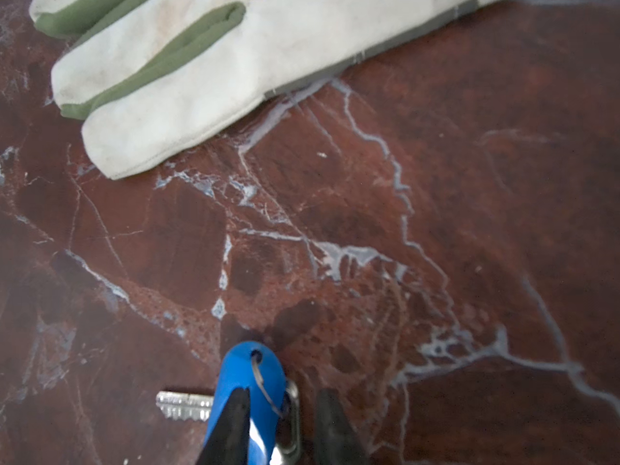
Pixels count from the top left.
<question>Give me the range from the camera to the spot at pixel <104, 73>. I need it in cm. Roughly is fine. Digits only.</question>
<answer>13</answer>
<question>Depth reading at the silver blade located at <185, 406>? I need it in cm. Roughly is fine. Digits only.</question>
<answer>11</answer>
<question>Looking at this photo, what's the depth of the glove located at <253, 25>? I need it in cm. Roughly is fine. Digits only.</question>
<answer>11</answer>
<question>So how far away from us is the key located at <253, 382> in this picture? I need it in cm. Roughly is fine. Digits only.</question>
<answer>10</answer>
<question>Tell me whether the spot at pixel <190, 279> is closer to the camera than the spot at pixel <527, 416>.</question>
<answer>no</answer>
